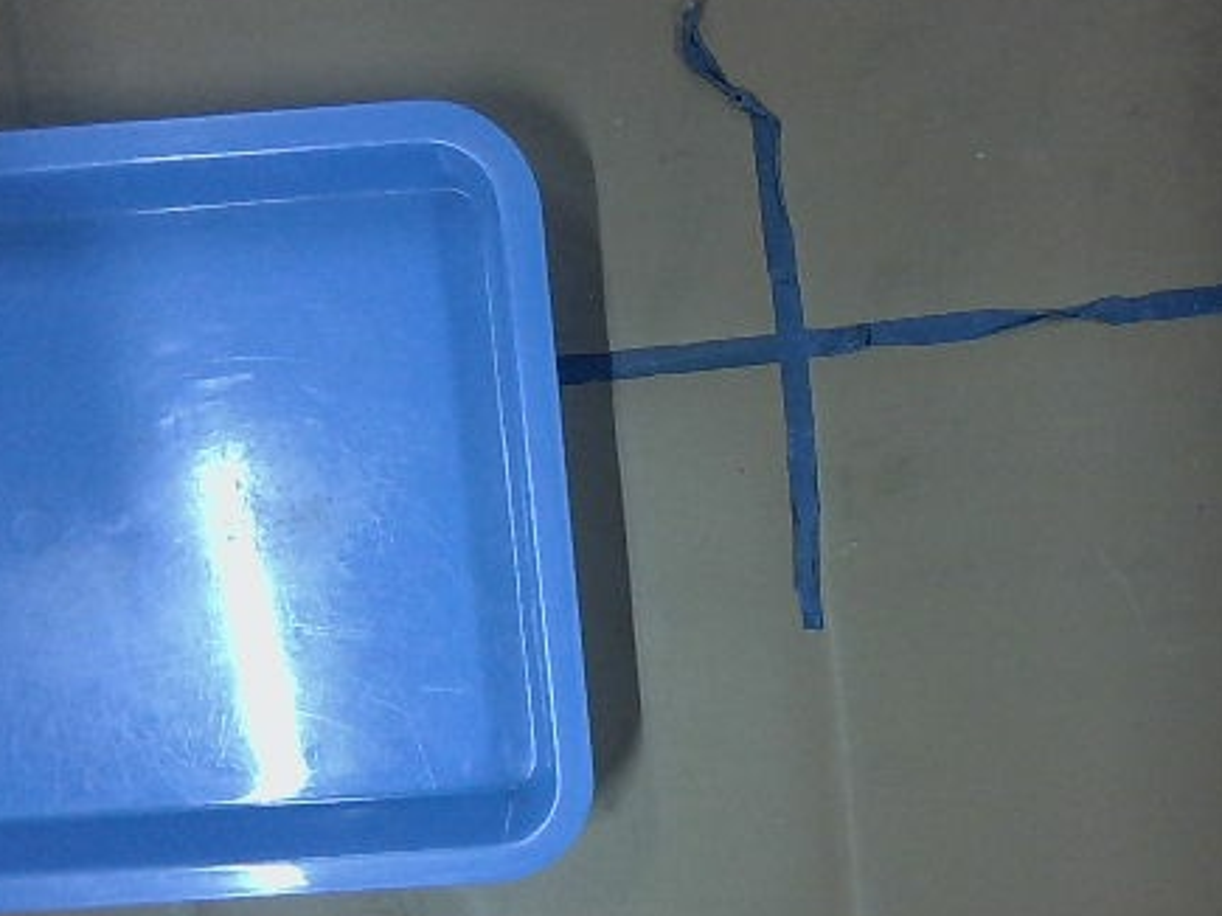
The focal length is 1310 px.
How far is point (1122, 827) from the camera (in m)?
0.483
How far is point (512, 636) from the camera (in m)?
0.475
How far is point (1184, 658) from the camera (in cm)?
47.3
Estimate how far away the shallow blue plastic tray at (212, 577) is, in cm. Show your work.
Actual span ≈ 26.2 cm
Opposite edges: (175, 122), (221, 893)
Apparent span = √((221 - 175)² + (893 - 122)²) = 772 px
Distance = focal length · actual span / apparent span = 1310 · 26.2 / 772 = 44.5 cm
